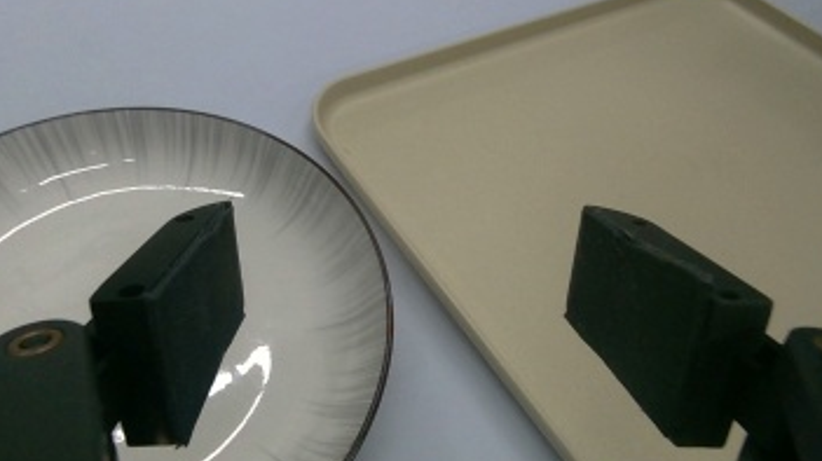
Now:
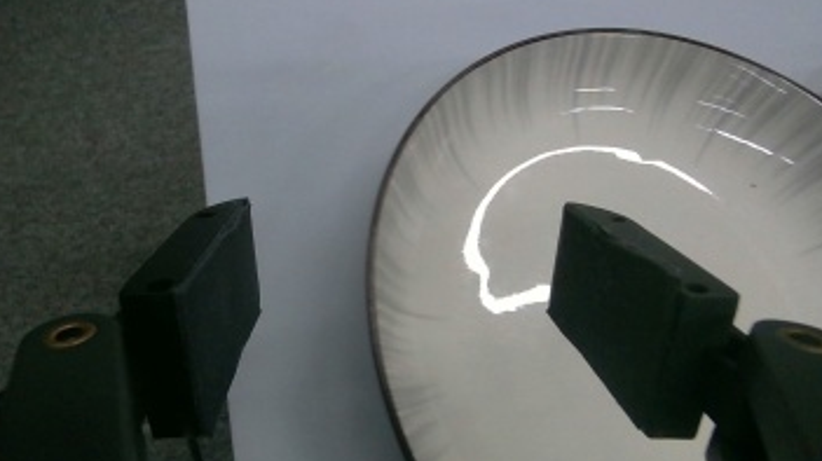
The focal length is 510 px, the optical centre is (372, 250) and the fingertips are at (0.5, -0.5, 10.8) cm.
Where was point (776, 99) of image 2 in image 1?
[214, 132]
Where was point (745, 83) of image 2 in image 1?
[188, 124]
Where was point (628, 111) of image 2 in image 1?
[111, 165]
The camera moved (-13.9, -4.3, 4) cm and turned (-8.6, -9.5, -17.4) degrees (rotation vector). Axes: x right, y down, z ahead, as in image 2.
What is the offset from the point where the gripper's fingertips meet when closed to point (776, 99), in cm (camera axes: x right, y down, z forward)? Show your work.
Same point in image 1: (214, 132)
Lens distortion: small
Corrected for the turn = (214, 132) rotated by (8.6, 9.5, 17.4) degrees = (350, 23)
Parallax in x = 350 − 776 = -426 px
Pixels from centre = 350 − 372 = -22 px
Depth = (focal length × move right − pixels from centre × move ahead) / parallax = (510 × (-13.9) − (-22) × 4) / (-426) = (-7089 − (-88)) / (-426) = -7001 / (-426) = 16.4 cm
Right of the camera = (x − centre x) × depth / focal length = (776 − 372) × 16.4 / 510 = 13.0 cm
Down from the camera = (y − centre y) × depth / focal length = (99 − 250) × 16.4 / 510 = -4.9 cm
Offset = (right, down, depth) − fingertips = (13.0, -4.9, 16.4) − (0.5, -0.5, 10.8) = (12.5, -4.4, 5.6) cm
Would closing now pinch that exact spot? no
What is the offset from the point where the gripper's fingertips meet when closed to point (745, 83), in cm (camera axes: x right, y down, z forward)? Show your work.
Same point in image 1: (188, 124)
Lens distortion: small
Corrected for the turn = (188, 124) rotated by (8.6, 9.5, 17.4) degrees = (328, 8)
Parallax in x = 328 − 745 = -417 px
Pixels from centre = 328 − 372 = -44 px
Depth = (focal length × move right − pixels from centre × move ahead) / parallax = (510 × (-13.9) − (-44) × 4) / (-417) = (-7089 − (-176)) / (-417) = -6913 / (-417) = 16.6 cm
Right of the camera ≈ 12.3 cm
Down from the camera ≈ -5.5 cm
Offset = (right, down, depth) − fingertips = (12.3, -5.5, 16.6) − (0.5, -0.5, 10.8) = (11.8, -5.0, 5.8) cm
Would closing now pinch that exact spot? no
